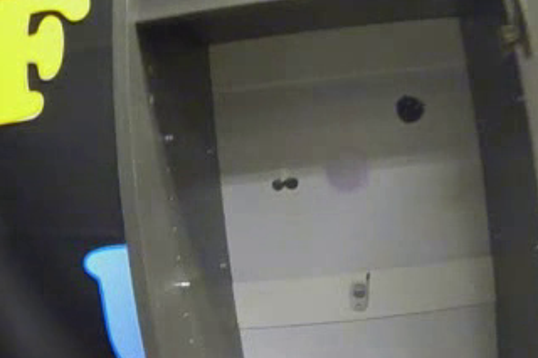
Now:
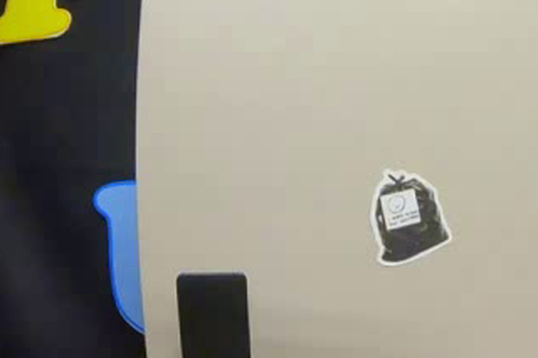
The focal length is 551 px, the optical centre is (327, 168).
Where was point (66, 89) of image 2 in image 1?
[48, 163]
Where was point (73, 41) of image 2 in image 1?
[48, 120]
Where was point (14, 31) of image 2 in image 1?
out of view
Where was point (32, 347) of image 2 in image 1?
out of view
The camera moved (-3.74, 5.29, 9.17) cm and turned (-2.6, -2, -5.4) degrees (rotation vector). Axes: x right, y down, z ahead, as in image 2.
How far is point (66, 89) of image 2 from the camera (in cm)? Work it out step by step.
Match in image 1: (48, 163)
Lens distortion: too large to triangulate
Estimated depth ≈ 77.6 cm
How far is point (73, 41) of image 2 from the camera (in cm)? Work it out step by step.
Match in image 1: (48, 120)
Lens distortion: too large to triangulate
Estimated depth ≈ 78.1 cm
